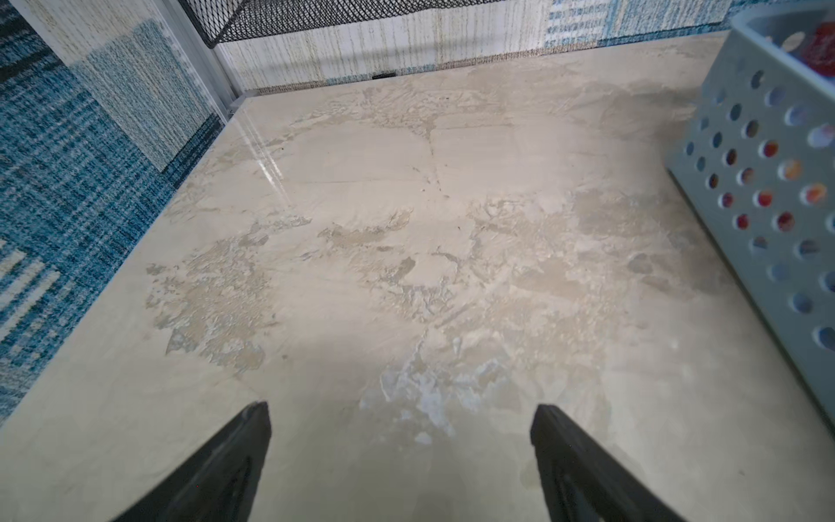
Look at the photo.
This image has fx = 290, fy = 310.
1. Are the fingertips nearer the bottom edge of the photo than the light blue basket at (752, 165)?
Yes
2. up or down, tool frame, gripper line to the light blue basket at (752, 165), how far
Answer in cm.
6.0 centimeters up
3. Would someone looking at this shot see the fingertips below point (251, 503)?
No
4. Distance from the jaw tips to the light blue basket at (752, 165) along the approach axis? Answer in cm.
Roughly 8.3 centimeters
